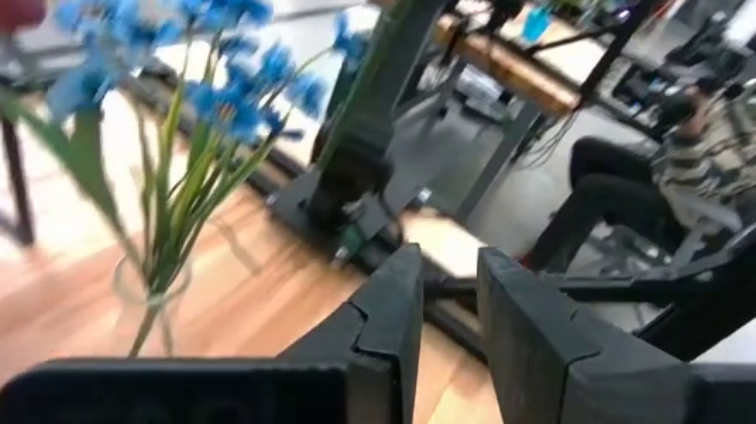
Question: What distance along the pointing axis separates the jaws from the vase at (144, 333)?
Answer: approximately 0.162 m

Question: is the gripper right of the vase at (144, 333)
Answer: yep

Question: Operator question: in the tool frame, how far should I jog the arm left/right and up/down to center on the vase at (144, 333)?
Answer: 0.195 m left and 0.144 m down

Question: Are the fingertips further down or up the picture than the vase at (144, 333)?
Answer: up

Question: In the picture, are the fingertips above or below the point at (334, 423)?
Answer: above

